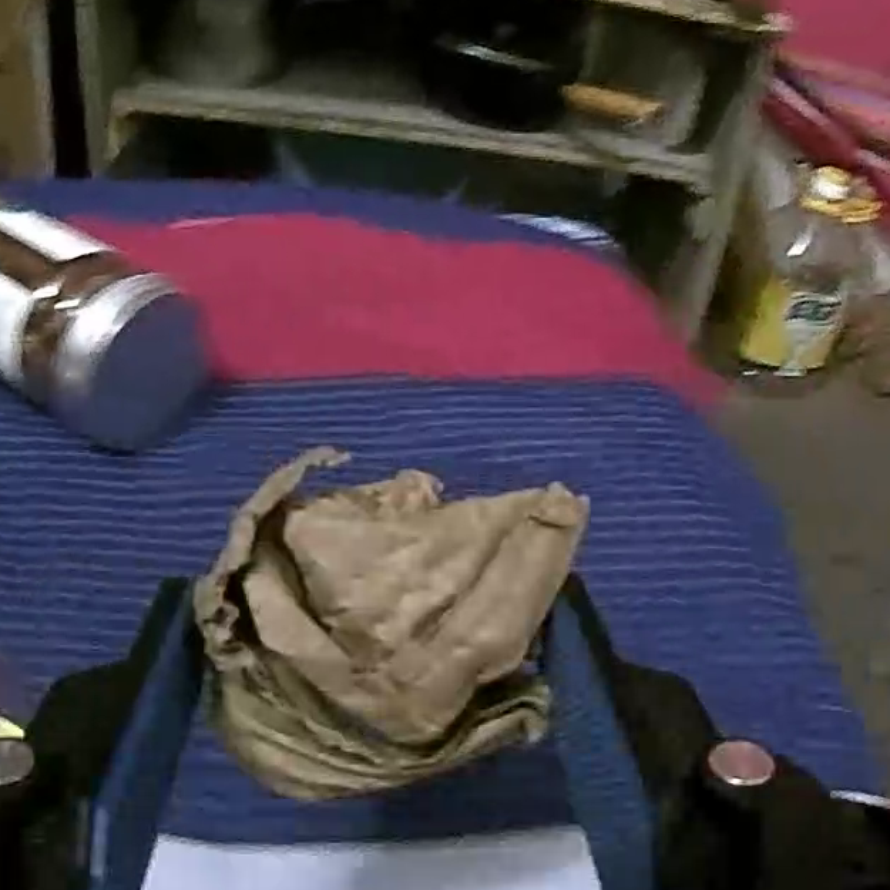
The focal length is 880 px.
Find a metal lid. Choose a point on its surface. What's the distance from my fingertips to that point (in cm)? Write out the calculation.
Where the fingertips would meet: pixel (374, 608), depth ≈ 12.9 cm
Metal lid: pixel (130, 366), depth ≈ 27.0 cm
Forward = object depth − fingertip depth = 27.0 − 12.9 = 14.1 cm
Right of the fingertips ≈ -7.6 cm
Down from the fingertips ≈ -3.6 cm
Straight-line distance = √(forward² + right² + down²) = √(14.1² + (-7.6)² + (-3.6)²) = 16.4 cm
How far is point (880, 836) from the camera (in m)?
0.06
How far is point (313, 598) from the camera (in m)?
0.11
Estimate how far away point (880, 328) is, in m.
1.29
